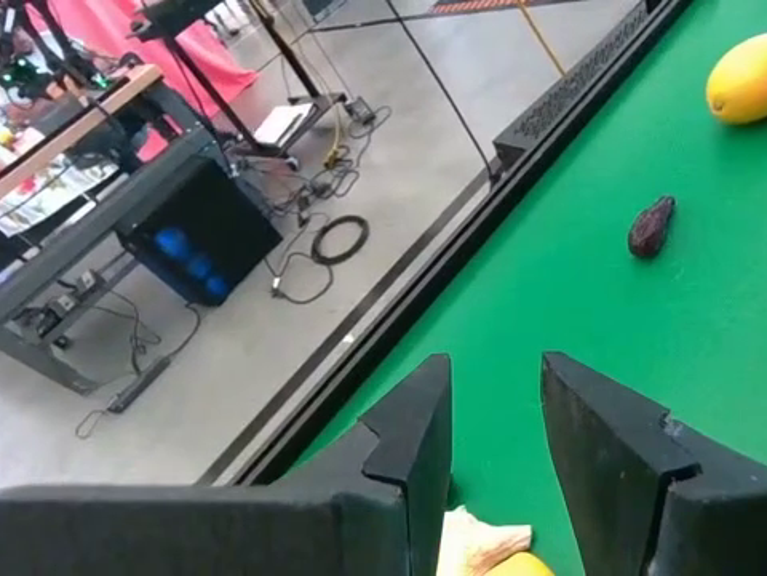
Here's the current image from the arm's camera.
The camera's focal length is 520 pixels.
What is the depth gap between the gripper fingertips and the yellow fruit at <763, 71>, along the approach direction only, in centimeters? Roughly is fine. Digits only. 31
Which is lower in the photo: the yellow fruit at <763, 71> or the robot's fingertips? The robot's fingertips.
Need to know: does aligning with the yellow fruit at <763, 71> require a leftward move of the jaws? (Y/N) N.
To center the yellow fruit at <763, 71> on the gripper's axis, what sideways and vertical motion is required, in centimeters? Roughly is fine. right by 22, then up by 8
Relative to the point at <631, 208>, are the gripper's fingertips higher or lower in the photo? Lower.
